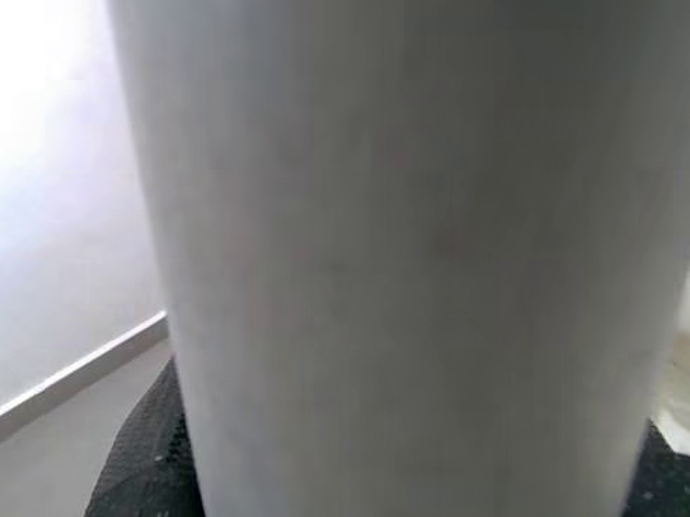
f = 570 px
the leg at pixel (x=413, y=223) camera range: 6.0 centimeters
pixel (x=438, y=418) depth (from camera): 6.4 centimeters
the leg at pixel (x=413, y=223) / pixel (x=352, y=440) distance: 2.6 centimeters
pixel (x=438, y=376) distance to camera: 6.3 centimeters
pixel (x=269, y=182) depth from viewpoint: 5.8 centimeters
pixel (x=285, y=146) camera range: 5.7 centimeters
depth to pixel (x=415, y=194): 5.9 centimeters
